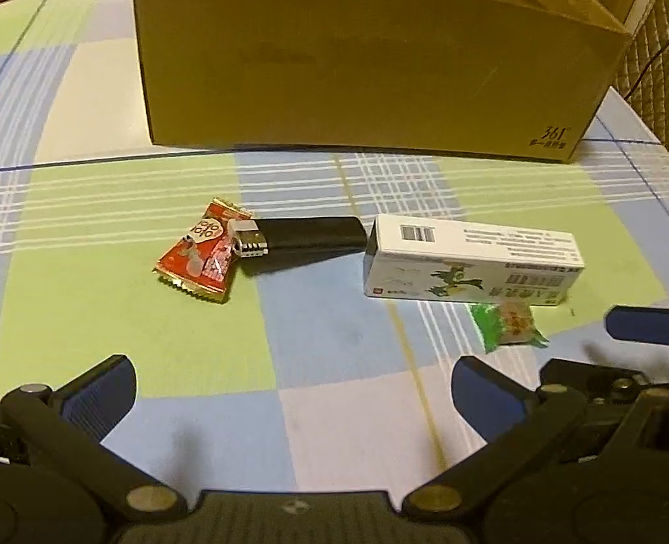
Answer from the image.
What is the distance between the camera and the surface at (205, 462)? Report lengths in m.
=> About 0.199 m.
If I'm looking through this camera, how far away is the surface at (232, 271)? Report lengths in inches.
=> About 10.3 in.
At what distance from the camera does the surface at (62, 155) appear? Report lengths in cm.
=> About 29.2 cm.
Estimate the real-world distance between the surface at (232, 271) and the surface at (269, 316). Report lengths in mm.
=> About 35 mm.
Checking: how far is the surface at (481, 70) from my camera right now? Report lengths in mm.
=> About 286 mm.
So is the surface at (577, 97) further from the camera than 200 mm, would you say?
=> Yes.
